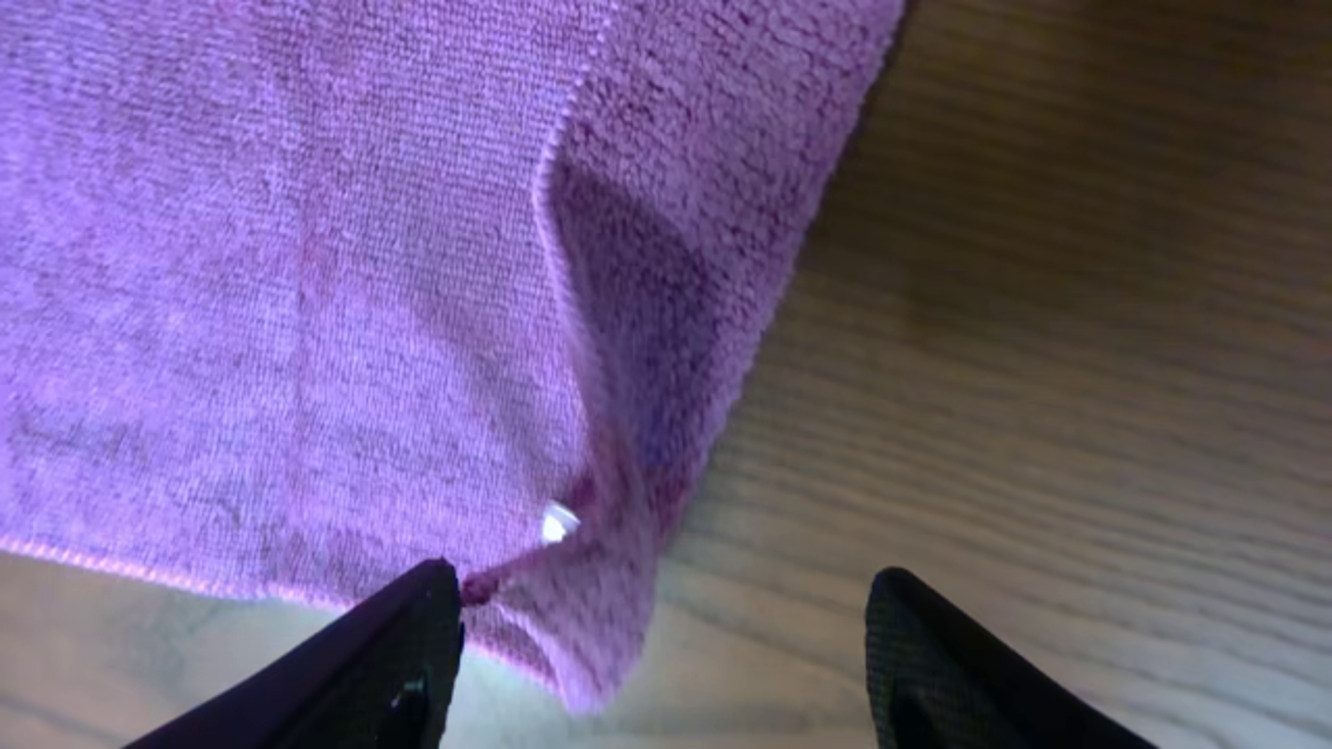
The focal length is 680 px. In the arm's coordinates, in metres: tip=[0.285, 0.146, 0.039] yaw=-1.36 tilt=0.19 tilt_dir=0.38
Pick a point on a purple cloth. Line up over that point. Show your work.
Purple cloth: pixel (404, 225)
Spot straight below the gripper: (668, 480)
Error right in the image ≈ -0.052 m
Error up in the image ≈ 0.052 m
Image right, in the arm's axes = (cos(yaw), sin(yaw)) = (cos(-1.36), sin(-1.36)) = (0.209, -0.978)
Image up, in the arm's axes = (-sin(yaw), cos(yaw)) = (0.978, 0.209)
Move = error right * image right + error up * image up = -0.052 * (0.209, -0.978) + 0.052 * (0.978, 0.209) = (0.040, 0.062) m
Goal = tip + move = (0.285, 0.146) + (0.040, 0.062) = (0.325, 0.208) m
Length of the move = sqrt(0.040^2 + 0.062^2) = 0.074 m
Lined up before the move (within 0.02 m)? 0.074 >= 0.02, so no
